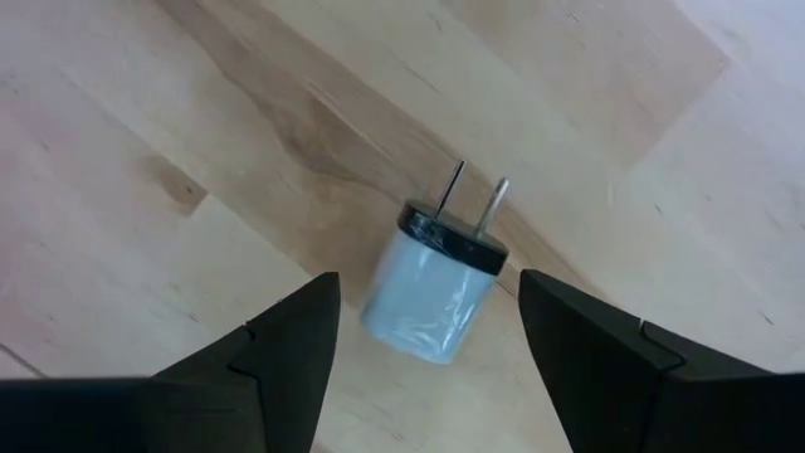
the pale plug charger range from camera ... 0.10 m
